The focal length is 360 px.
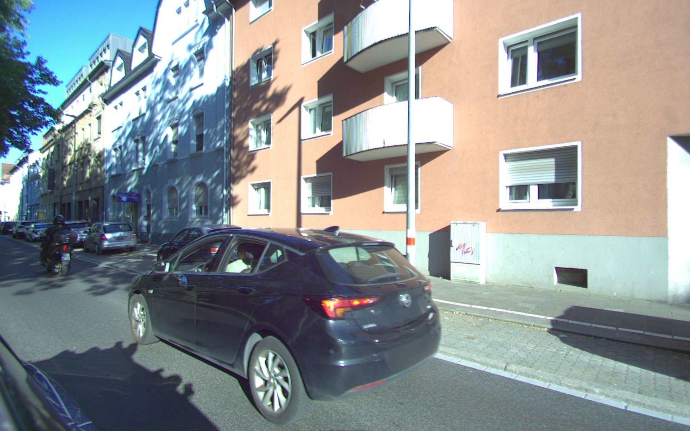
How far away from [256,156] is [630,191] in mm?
12390

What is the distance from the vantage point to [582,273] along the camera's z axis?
7.40 meters

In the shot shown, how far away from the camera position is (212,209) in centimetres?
1775

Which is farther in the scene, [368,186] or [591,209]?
[368,186]

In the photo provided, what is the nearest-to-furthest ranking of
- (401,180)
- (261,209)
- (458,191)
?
1. (458,191)
2. (401,180)
3. (261,209)

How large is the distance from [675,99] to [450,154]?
4268mm

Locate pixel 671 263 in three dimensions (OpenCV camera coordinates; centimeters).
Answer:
(596, 85, 643)

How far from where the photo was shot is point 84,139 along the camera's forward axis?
3538cm

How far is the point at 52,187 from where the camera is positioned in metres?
43.2

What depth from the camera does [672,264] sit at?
6.42m

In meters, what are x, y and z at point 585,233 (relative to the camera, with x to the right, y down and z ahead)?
(4.98, 0.38, 7.27)

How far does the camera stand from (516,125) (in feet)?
26.9

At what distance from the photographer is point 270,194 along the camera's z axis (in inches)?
563

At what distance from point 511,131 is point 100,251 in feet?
57.7

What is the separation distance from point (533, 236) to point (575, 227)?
81 centimetres

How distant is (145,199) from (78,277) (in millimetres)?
15550

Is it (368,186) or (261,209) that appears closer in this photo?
(368,186)

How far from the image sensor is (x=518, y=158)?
8356 mm

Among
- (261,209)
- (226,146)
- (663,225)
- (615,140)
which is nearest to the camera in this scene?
(663,225)

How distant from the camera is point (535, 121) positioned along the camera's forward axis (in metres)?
7.94

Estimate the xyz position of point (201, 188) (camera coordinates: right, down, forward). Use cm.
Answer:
(-733, -131, 1897)

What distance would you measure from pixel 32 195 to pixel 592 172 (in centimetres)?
7386
